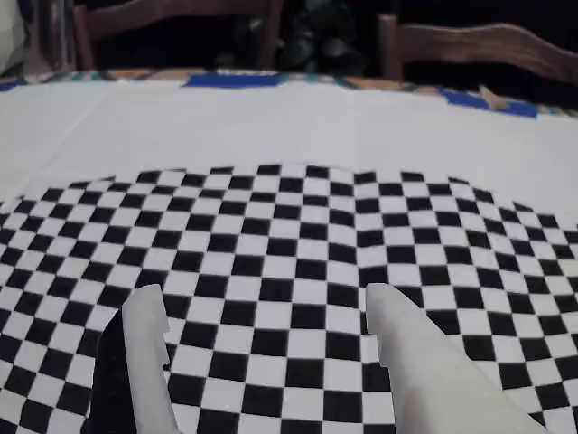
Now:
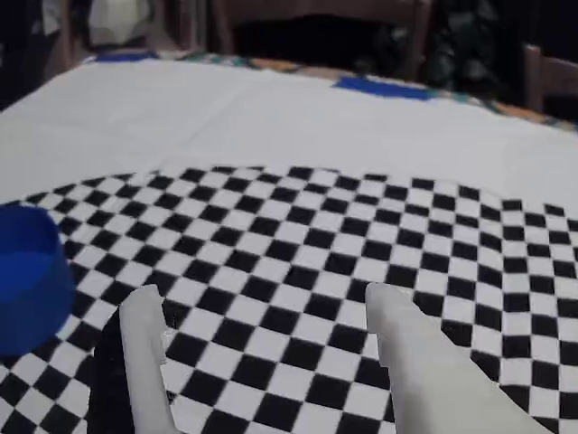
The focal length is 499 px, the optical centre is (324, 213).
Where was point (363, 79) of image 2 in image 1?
[213, 74]
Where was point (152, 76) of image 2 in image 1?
[19, 103]
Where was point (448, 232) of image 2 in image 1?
[295, 215]
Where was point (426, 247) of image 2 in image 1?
[272, 232]
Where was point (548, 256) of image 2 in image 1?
[407, 224]
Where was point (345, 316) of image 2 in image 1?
[195, 313]
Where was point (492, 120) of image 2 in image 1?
[346, 96]
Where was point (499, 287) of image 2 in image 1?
[353, 262]
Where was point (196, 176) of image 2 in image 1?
[55, 195]
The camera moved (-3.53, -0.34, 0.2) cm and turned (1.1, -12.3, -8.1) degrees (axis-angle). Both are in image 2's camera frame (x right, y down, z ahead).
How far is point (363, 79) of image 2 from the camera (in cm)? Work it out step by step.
Same point in image 1: (213, 74)
Lens distortion: too large to triangulate
Depth by eye ≈ 61.0 cm
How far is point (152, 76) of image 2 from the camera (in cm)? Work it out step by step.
Same point in image 1: (19, 103)
Lens distortion: too large to triangulate
Depth by eye ≈ 58.8 cm
